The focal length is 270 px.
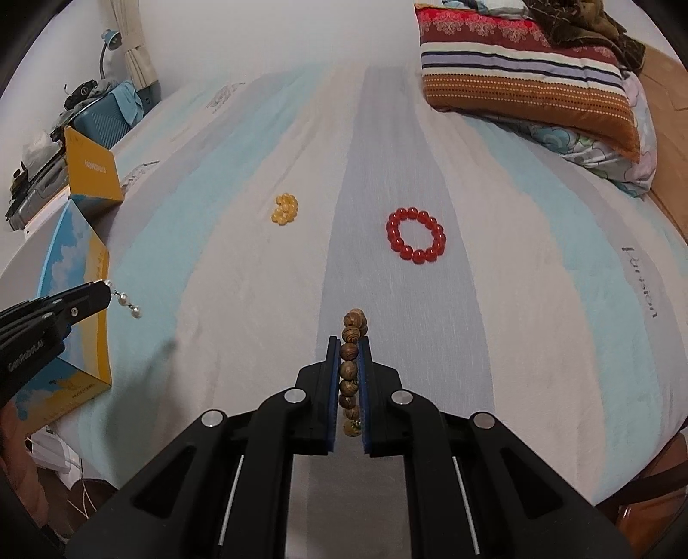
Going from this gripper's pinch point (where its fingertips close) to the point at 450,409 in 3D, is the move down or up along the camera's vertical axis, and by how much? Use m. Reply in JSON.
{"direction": "down", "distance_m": 0.065}

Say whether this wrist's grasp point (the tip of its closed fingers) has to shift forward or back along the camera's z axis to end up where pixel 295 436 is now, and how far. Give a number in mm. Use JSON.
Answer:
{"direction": "back", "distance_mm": 67}

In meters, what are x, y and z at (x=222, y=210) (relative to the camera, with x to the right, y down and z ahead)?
(-0.176, -0.096, 0.324)

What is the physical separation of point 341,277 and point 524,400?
20.8 cm

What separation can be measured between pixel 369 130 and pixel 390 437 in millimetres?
552

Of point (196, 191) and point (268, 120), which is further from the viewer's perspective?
point (268, 120)

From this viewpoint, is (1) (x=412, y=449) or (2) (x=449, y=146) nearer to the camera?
(1) (x=412, y=449)

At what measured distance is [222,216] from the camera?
1.037 ft

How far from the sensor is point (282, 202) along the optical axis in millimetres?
321

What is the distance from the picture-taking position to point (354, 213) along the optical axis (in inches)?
12.25

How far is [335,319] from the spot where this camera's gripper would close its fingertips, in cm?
10.1

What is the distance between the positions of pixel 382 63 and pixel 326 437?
121.1cm

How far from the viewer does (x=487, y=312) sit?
0.752 ft

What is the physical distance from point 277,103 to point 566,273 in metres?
0.805

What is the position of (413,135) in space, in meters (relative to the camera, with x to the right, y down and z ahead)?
(0.129, -0.300, 0.479)

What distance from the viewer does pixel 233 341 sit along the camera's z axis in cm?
21.4

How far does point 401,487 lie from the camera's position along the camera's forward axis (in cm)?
14.6

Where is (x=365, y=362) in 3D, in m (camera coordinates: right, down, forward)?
(0.005, 0.030, 0.095)

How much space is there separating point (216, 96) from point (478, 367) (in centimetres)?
114.0

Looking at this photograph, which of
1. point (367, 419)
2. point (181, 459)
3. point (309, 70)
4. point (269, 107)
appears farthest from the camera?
point (309, 70)

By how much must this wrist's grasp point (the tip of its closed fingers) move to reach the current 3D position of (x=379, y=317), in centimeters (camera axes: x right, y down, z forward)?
(2.3, -0.4, 10.1)

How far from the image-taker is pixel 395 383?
8.4cm

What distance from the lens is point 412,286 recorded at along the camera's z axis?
24.9 centimetres

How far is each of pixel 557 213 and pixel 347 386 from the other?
16.75 inches

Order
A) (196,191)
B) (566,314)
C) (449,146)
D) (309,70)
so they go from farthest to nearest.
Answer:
(309,70)
(449,146)
(196,191)
(566,314)

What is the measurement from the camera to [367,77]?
732 millimetres

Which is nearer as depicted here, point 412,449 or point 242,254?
point 412,449
